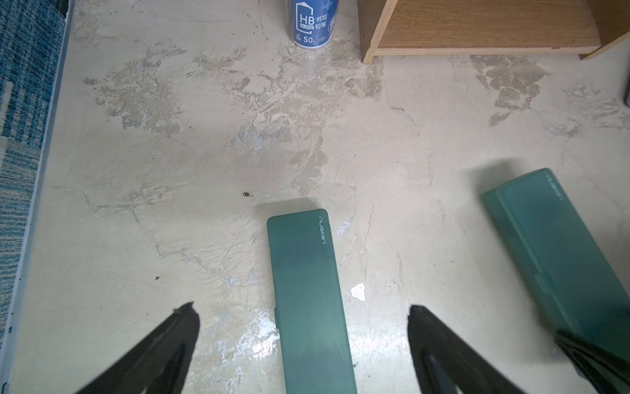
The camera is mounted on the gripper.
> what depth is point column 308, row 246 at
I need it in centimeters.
It's roughly 23.3 centimeters from the lens.
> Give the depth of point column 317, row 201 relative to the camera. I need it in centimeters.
The depth is 26.8 centimeters.
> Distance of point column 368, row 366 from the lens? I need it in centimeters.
Approximately 23.9 centimeters.
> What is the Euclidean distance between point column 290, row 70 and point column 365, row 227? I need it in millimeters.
Somewhere around 216 millimeters.
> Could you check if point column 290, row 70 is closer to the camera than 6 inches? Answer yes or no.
No
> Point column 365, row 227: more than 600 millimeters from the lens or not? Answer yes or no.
No
